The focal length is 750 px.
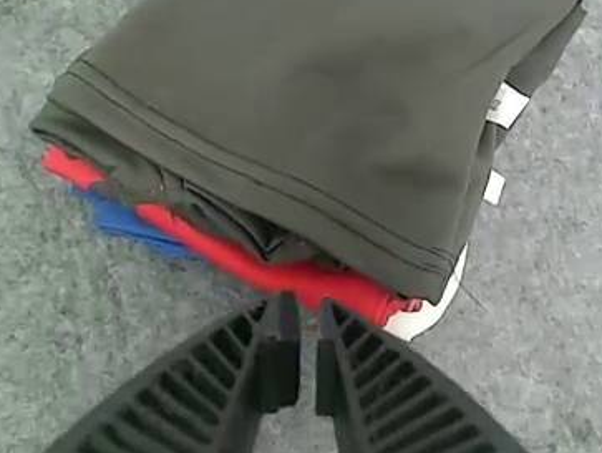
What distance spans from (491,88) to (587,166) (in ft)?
0.42

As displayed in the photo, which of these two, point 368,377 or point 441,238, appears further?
point 441,238

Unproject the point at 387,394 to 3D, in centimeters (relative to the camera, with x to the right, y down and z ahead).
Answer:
(1.2, 2.3, 10.6)

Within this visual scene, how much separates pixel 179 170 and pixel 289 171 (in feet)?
0.13

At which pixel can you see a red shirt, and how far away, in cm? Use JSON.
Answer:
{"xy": [218, 246], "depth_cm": 28.5}

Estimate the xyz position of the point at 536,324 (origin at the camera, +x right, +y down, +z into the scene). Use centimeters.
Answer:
(10.9, 4.5, 34.8)

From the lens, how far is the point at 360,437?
0.322 feet

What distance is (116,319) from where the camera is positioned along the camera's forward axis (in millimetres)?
300

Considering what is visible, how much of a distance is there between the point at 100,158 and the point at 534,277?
206 mm

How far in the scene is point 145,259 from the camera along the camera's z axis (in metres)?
0.31

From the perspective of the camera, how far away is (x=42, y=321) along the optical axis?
29.3 cm

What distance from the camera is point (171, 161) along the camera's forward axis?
0.27 m

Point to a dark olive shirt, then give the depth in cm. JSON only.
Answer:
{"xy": [334, 60], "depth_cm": 27.6}

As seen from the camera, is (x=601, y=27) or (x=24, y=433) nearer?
(x=24, y=433)

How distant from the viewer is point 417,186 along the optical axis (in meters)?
0.27

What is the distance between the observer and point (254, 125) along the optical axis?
0.883ft

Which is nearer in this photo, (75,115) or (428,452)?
(428,452)

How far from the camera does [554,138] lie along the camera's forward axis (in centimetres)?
37.7

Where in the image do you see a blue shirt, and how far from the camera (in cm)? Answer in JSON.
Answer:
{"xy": [126, 219], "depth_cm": 29.9}
